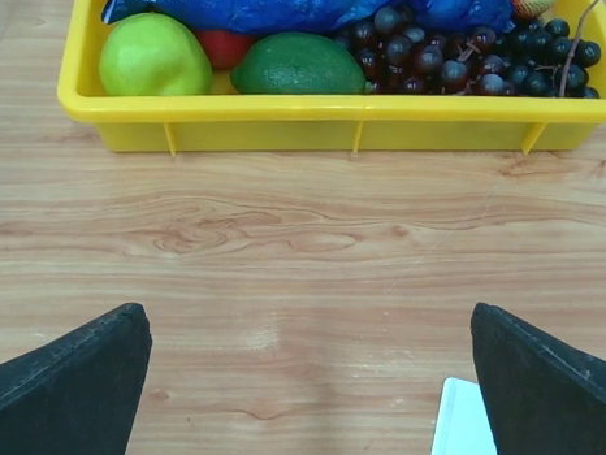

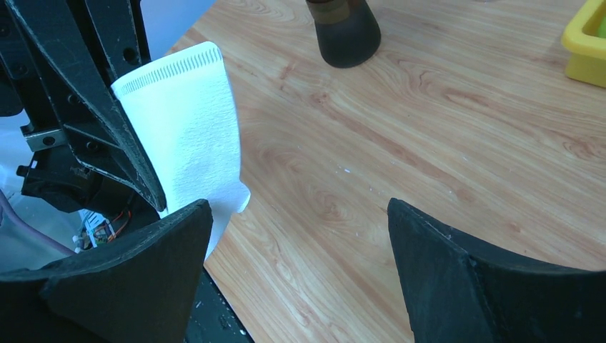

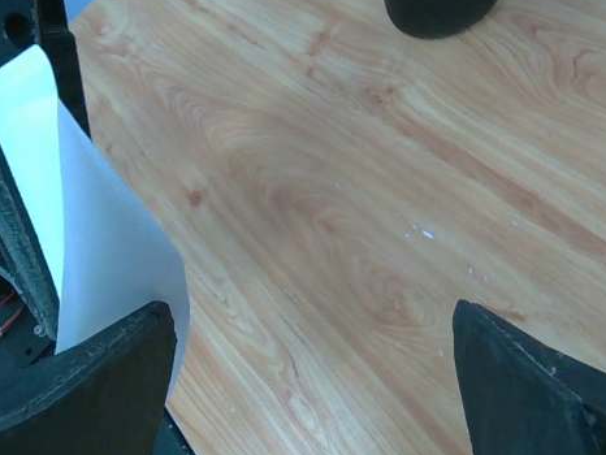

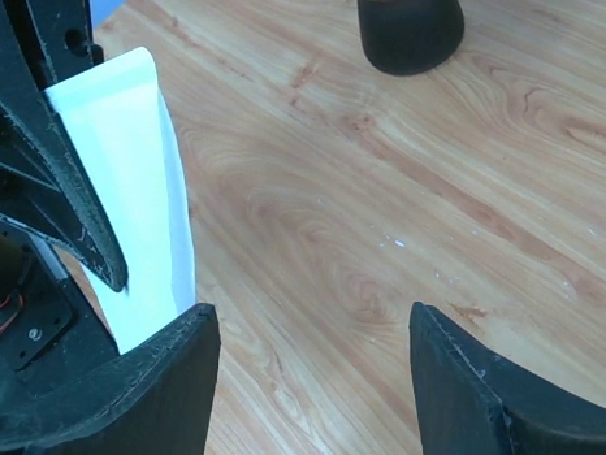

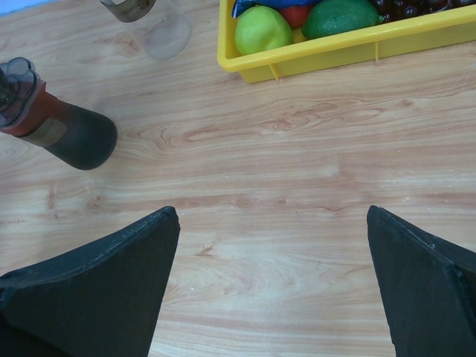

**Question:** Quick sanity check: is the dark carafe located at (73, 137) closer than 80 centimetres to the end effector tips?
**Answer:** yes

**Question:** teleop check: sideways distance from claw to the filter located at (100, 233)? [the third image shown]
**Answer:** 4.3 centimetres to the left

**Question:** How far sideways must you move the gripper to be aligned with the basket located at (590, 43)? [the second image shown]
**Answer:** 25.7 centimetres to the right

